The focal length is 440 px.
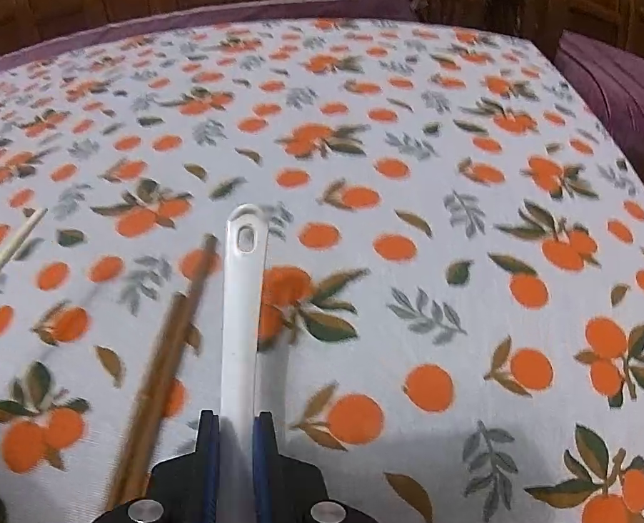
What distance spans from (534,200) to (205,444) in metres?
0.24

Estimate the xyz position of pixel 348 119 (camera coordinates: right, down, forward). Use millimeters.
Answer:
(22, -103, 310)

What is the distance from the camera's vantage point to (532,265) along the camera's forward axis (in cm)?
21.5

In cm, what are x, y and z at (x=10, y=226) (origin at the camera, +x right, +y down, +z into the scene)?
(-20.9, -3.1, 24.6)

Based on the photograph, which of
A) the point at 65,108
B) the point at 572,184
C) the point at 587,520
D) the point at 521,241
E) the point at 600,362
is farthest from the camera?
the point at 65,108

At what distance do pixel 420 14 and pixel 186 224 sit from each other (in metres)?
0.86

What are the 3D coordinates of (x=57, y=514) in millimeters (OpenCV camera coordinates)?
(-99, 97, 126)

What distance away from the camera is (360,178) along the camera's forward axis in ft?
0.86

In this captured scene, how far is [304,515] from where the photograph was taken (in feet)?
0.24

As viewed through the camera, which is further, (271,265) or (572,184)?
(572,184)

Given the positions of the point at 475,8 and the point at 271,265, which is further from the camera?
the point at 475,8

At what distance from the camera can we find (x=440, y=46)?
43.3 centimetres

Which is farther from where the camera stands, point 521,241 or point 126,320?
point 521,241

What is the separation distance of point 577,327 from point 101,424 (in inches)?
8.79

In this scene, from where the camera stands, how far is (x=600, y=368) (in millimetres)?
173

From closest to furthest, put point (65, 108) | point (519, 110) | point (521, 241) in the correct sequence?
point (521, 241), point (519, 110), point (65, 108)

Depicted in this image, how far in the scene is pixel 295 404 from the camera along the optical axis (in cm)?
16.4

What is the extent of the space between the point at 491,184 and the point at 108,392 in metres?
0.24

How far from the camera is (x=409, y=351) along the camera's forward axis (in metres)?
0.18

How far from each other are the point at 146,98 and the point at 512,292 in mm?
335

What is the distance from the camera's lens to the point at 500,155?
0.927 feet

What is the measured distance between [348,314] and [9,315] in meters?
0.18

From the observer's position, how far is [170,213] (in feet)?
0.80
